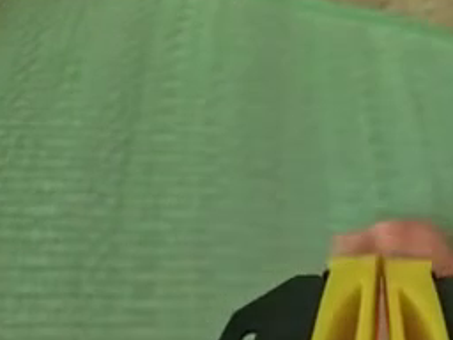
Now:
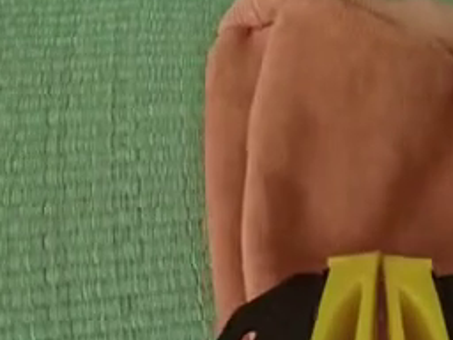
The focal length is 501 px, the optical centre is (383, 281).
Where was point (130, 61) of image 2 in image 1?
[213, 332]
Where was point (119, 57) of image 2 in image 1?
[202, 328]
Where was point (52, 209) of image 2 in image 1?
out of view
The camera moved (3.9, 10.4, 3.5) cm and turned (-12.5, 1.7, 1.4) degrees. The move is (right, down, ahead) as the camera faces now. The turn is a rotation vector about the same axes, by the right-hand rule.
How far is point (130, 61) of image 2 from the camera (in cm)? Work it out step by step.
Same point in image 1: (213, 332)
Lens distortion: too large to triangulate
Depth by eye ≈ 27.0 cm
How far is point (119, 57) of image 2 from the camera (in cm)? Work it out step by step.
Same point in image 1: (202, 328)
Lens distortion: too large to triangulate
Depth by eye ≈ 26.8 cm
